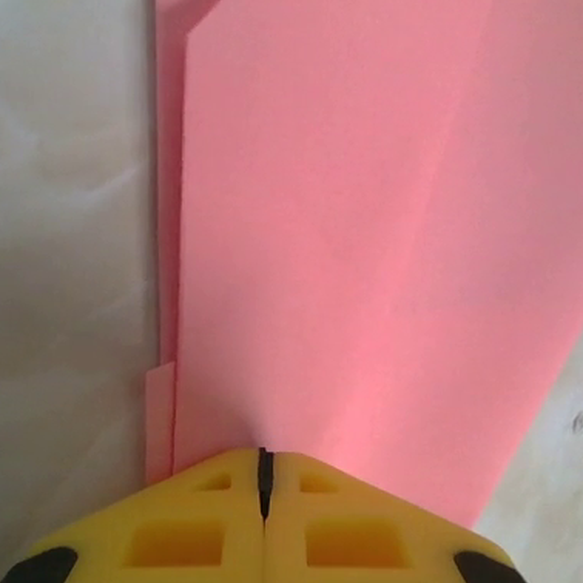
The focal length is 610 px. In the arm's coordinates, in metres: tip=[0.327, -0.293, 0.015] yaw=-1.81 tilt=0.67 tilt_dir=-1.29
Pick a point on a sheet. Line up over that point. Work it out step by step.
Sheet: at (395, 198)
Spot straight below the gripper: (255, 478)
Error right in the image ~ 0.025 m
Error up in the image ~ 0.043 m
Image right, in the arm's axes = (cos(yaw), sin(yaw)) = (cos(-1.81), sin(-1.81)) = (-0.237, -0.972)
Image up, in the arm's axes = (-sin(yaw), cos(yaw)) = (0.972, -0.237)
Move = error right * image right + error up * image up = 0.025 * (-0.237, -0.972) + 0.043 * (0.972, -0.237) = (0.036, -0.034) m
New position = tip + move = (0.327, -0.293) + (0.036, -0.034) = (0.363, -0.327) m
Length of the move = sqrt(0.036**2 + (-0.034)**2) = 0.050 m
Lined up before the move (within 0.02 m)? 0.050 >= 0.02, so no
